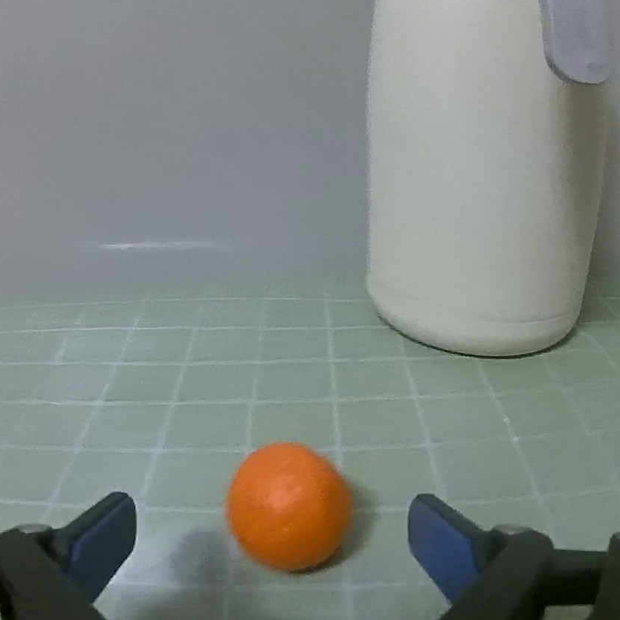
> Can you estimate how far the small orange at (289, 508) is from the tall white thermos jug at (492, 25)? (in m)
About 0.206 meters apart.
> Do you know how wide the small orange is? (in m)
That'd be about 0.038 meters.
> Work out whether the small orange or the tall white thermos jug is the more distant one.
The tall white thermos jug, I'd say.
